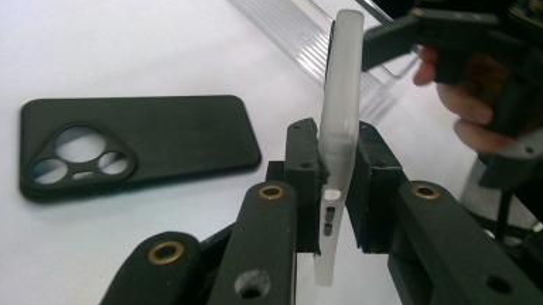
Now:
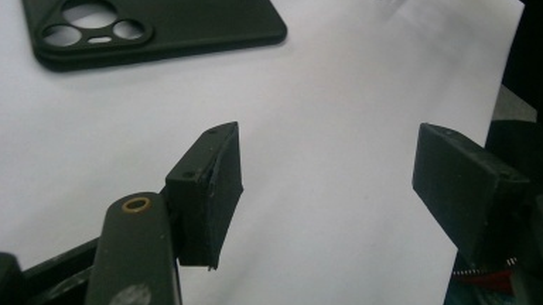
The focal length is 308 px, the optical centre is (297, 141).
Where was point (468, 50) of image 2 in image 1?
[431, 173]
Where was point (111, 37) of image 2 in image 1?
[94, 172]
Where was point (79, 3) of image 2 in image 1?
[73, 130]
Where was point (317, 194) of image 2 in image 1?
out of view
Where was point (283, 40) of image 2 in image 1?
[256, 166]
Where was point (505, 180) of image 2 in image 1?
on the gripper
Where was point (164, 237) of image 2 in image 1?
on the gripper
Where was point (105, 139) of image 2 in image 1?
[69, 279]
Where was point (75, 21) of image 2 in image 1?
[65, 149]
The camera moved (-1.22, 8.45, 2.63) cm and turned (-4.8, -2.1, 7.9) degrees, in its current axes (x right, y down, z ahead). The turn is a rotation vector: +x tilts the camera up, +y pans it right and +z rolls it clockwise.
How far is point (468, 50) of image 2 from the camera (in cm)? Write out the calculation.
Match in image 1: (431, 173)
Lens distortion: small
Corrected for the turn = (431, 173) rotated by (4.8, 2.1, -7.9) degrees = (446, 128)
Parallax in y = 128 - 50 = 78 px
Pixels from centre = 128 - 141 = -13 px
Depth = (focal length × move down - pixels from centre × move ahead) / parallax = (308 × 8.45 - (-13) × 2.63) / 78 = (2602.6 - (-34.19)) / 78 = 2636.79 / 78 = 33.8 cm
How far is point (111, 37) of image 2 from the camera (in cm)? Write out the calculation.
Match in image 1: (94, 172)
Lens distortion: small
Corrected for the turn = (94, 172) rotated by (4.8, 2.1, -7.9) degrees = (116, 172)
Parallax in y = 172 - 37 = 135 px
Pixels from centre = 172 - 141 = 31 px
Depth = (focal length × move down - pixels from centre × move ahead) / parallax = (308 × 8.45 - 31 × 2.63) / 135 = (2602.6 - 81.53) / 135 = 2521.07 / 135 = 18.7 cm
